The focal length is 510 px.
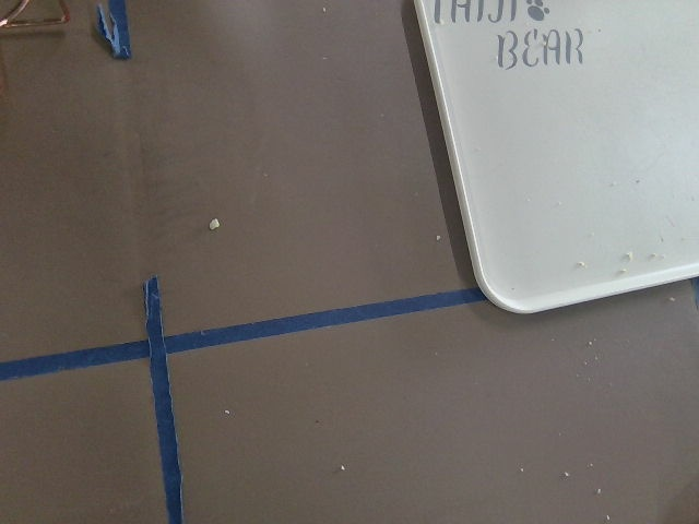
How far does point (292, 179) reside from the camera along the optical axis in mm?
324

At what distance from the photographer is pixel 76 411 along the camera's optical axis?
0.894ft

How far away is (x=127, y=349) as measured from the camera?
284 mm

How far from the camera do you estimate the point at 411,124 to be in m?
0.352

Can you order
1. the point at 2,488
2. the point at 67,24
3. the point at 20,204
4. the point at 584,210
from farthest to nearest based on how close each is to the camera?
1. the point at 584,210
2. the point at 67,24
3. the point at 20,204
4. the point at 2,488

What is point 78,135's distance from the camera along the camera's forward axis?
0.294 metres

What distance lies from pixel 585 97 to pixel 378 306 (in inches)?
9.36

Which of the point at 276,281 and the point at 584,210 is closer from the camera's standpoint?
the point at 276,281

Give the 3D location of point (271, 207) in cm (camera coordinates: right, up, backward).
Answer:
(-4.9, 3.6, -31.7)

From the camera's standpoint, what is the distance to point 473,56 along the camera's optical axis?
37.3 centimetres

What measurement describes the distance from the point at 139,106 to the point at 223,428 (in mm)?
197

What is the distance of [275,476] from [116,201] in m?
0.184

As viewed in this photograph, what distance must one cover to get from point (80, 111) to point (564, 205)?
0.327m

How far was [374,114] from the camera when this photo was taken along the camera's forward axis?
0.346 metres

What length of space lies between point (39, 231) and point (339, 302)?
175mm

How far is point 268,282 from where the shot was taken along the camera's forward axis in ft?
1.017

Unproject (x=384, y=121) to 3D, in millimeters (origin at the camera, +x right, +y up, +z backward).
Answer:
(24, 98, -347)

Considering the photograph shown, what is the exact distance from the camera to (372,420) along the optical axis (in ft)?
1.030

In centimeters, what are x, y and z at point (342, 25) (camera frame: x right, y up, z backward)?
(-0.5, 16.5, -35.0)

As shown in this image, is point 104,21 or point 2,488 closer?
point 2,488

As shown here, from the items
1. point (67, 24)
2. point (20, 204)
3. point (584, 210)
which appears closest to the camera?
point (20, 204)

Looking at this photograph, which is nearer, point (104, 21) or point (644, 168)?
point (104, 21)

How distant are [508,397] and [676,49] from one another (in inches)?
13.12
